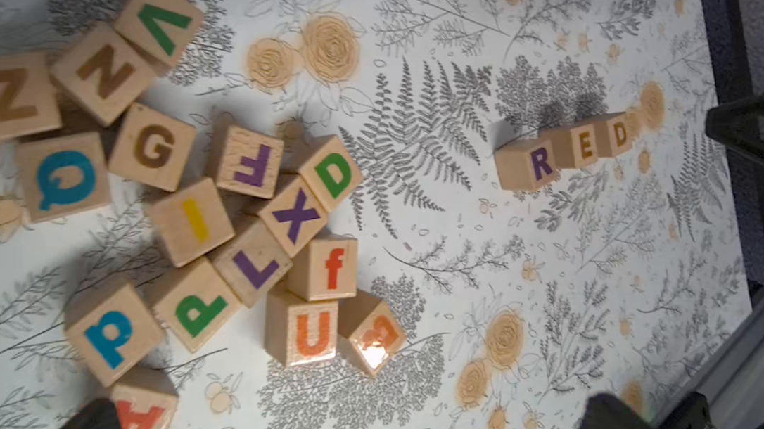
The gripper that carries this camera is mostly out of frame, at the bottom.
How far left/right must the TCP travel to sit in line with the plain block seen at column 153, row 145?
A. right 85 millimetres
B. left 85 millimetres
B

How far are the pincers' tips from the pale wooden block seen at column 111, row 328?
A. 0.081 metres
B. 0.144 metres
B

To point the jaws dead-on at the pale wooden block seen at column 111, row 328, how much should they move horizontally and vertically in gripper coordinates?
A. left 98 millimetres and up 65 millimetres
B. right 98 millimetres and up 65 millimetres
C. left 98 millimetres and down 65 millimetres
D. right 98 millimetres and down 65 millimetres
C

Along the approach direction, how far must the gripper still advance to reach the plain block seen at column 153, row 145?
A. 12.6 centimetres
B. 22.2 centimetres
A

